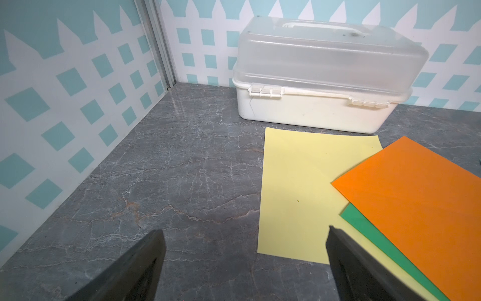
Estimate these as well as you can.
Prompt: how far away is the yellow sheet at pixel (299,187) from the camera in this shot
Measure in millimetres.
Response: about 223 mm

